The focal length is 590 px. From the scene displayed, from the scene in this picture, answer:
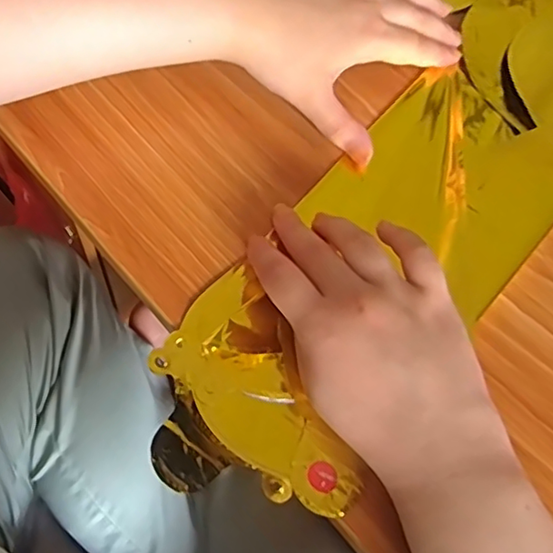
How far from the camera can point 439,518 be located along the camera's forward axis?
11.20 inches

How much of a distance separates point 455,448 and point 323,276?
9.9 cm

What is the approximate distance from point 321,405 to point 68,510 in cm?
30.5

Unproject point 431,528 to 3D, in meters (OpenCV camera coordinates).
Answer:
(0.065, 0.111, 0.286)

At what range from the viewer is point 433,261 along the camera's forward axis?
32.2 cm

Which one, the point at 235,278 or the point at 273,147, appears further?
the point at 273,147

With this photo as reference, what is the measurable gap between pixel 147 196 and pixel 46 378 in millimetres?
209

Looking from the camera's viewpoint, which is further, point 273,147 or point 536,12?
point 536,12

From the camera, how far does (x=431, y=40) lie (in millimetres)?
407

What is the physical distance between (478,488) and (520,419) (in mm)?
90

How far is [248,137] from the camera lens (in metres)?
0.394

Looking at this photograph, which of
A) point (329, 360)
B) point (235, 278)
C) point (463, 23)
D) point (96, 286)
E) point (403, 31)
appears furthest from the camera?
point (96, 286)

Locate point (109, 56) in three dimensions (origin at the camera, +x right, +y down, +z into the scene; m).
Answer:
(-0.096, -0.126, 0.322)

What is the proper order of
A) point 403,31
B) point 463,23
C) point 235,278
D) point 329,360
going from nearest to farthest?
point 329,360 < point 235,278 < point 403,31 < point 463,23

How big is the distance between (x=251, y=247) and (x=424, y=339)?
11.2 centimetres

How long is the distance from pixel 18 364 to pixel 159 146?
23.1cm

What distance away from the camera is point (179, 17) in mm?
328

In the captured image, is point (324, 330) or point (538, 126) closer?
point (324, 330)

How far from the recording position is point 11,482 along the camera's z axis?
0.480 m

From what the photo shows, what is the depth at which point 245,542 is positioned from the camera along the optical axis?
0.506m

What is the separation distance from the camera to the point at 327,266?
0.322 metres

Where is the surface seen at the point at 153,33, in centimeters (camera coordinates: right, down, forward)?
(-7.0, -13.9, 32.4)

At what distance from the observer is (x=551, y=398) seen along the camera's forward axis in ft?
1.195
